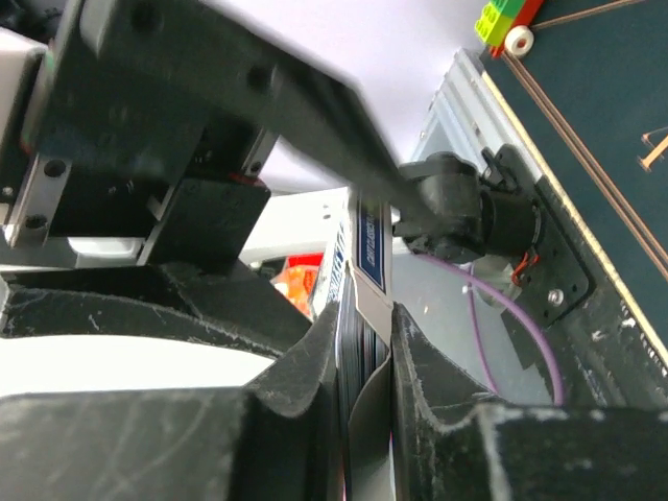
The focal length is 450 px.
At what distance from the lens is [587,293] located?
1.204 ft

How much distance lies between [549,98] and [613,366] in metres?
0.265

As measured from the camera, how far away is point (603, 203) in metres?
0.365

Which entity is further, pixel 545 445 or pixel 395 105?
pixel 395 105

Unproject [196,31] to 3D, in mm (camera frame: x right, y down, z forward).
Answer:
(-36, -57, 122)

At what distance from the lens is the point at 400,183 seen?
152mm

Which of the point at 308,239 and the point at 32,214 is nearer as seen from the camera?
the point at 32,214

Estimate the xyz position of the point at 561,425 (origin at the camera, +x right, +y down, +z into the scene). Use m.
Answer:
(0.016, 0.012, 0.030)

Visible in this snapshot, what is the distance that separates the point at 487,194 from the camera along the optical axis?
415 millimetres

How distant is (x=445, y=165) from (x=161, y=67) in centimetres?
29.6

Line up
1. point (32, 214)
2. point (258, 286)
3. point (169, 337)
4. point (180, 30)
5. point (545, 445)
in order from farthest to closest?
1. point (258, 286)
2. point (169, 337)
3. point (32, 214)
4. point (180, 30)
5. point (545, 445)

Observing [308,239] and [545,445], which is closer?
[545,445]

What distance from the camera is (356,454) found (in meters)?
0.104

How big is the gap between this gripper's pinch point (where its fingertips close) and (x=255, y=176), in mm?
95

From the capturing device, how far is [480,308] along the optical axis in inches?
19.93

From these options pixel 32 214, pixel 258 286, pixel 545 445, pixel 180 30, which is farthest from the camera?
pixel 258 286

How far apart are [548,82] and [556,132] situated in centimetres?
5.7

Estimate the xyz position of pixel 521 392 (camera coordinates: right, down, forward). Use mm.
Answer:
(185, 140, 429)

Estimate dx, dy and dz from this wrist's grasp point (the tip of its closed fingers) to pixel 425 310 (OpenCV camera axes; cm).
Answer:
(11.6, 5.5, 47.5)

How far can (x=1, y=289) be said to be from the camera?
0.147 metres

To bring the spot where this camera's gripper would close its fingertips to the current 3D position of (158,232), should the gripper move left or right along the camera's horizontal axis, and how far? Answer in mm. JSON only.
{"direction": "left", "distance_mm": 79}

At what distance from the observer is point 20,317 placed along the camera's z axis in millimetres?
149

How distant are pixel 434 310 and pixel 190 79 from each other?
0.517 meters

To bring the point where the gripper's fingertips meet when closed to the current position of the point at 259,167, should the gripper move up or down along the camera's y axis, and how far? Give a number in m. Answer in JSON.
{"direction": "up", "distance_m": 0.065}

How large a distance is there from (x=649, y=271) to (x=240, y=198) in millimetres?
306

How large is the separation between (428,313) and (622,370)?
0.974ft

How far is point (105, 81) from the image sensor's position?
0.133m
